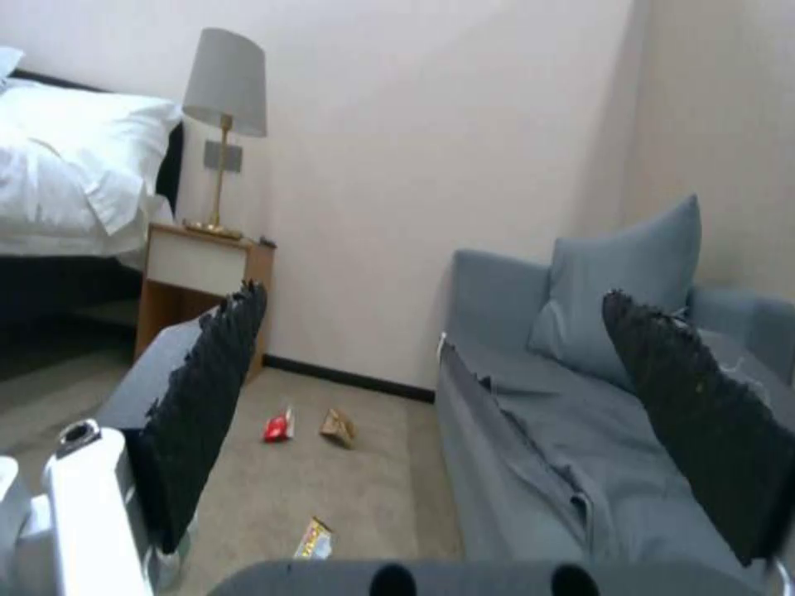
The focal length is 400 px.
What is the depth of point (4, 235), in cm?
100.6
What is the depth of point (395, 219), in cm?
194.1
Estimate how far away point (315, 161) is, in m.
1.93
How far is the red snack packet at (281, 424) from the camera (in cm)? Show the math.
True size ≈ 9.5 cm
Edge pixels: (264, 428), (294, 422)
Size in pixels = √((294 - 264)² + (428 - 422)²) = 31 px
Depth = focal length × true size / size in pixels = 400 × 9.5 / 31 = 122.6 cm
